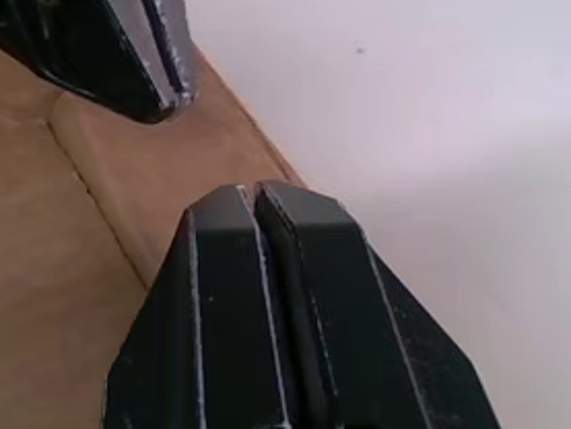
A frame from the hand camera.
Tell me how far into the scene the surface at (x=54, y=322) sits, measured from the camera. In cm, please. 10.9
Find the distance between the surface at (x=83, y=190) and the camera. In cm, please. 12.2
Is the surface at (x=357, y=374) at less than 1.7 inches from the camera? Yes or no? No.
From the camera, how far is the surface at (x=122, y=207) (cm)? 11.8
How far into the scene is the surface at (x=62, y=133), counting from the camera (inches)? 5.1
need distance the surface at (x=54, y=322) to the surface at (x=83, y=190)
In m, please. 0.023
